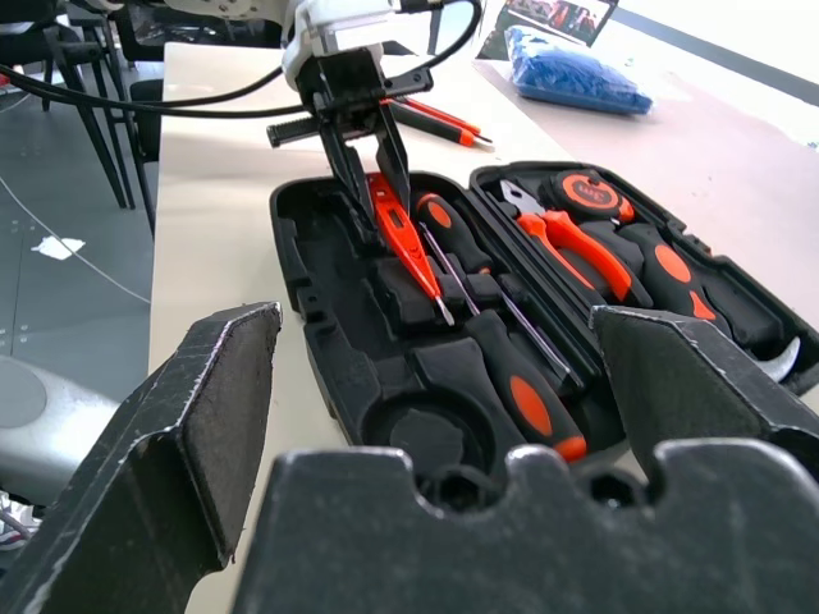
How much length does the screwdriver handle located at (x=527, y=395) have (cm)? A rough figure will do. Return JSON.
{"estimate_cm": 9}

